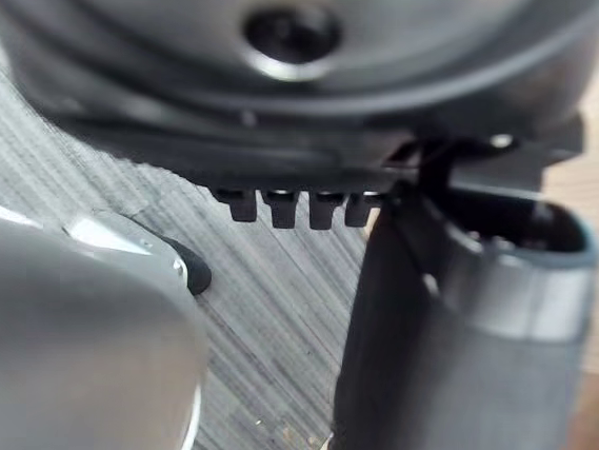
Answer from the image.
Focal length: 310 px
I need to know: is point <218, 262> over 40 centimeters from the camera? Yes
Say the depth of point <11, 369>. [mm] The range from the camera to point <11, 369> is 95 millimeters.
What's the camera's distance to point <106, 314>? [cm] Point <106, 314> appears at a camera distance of 14.6 centimeters.
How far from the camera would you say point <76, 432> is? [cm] Point <76, 432> appears at a camera distance of 10.6 centimeters.
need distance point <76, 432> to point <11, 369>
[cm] The distance of point <76, 432> from point <11, 369> is about 3.1 centimeters.
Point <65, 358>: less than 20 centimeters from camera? Yes
